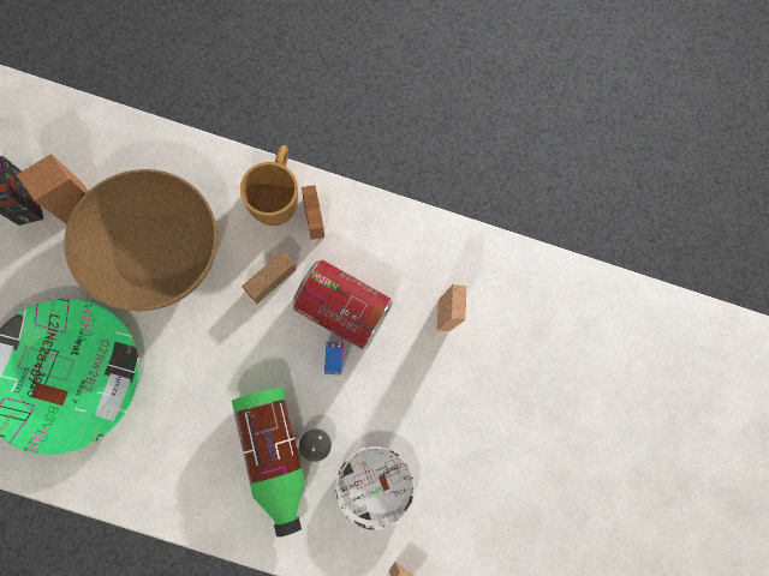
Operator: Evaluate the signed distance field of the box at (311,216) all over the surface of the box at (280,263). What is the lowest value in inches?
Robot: 1.7
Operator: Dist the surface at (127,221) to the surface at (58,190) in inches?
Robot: 3.7
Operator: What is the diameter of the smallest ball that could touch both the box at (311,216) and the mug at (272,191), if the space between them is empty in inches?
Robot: 0.2
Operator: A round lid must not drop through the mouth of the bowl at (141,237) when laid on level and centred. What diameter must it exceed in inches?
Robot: 6.8
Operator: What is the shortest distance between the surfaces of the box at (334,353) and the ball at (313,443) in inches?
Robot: 2.7
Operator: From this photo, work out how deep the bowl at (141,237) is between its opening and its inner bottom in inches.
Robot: 2.1
